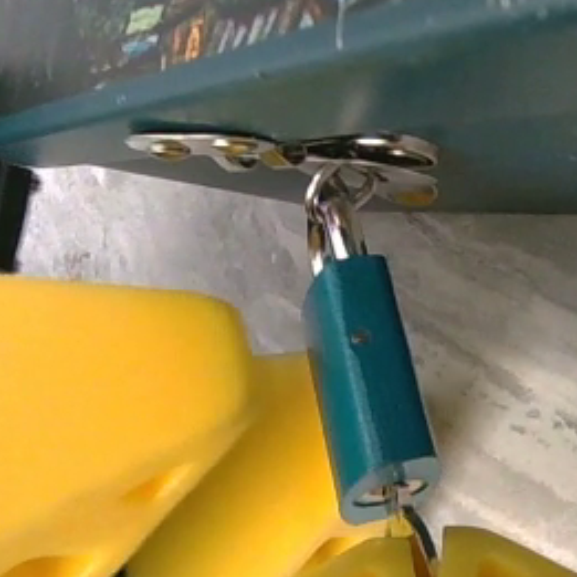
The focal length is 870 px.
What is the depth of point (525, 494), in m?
0.135
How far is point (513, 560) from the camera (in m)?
0.083
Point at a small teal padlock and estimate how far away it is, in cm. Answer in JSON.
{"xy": [363, 374], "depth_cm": 9.2}
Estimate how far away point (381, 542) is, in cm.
8.8
